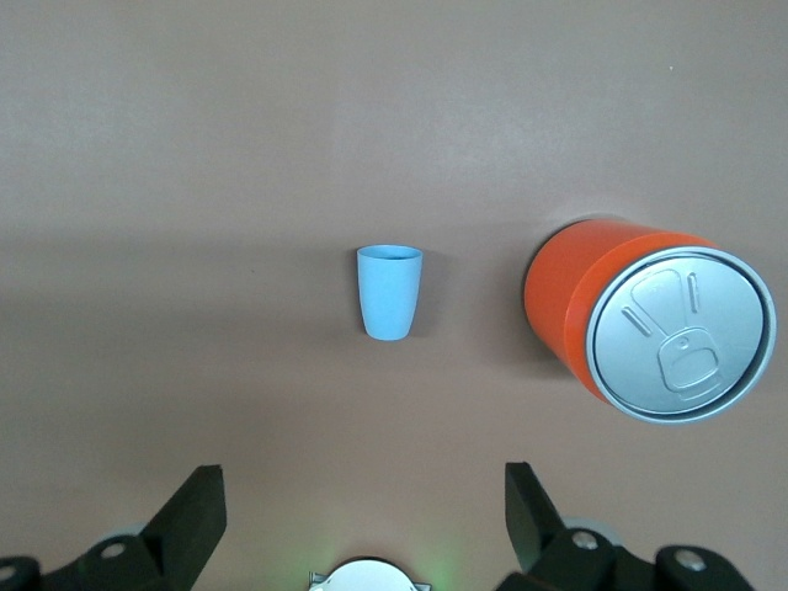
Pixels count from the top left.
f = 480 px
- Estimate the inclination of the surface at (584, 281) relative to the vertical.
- Roughly 8°.
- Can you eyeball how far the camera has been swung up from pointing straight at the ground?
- Roughly 14°.
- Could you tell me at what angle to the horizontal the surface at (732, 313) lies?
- Roughly 4°.
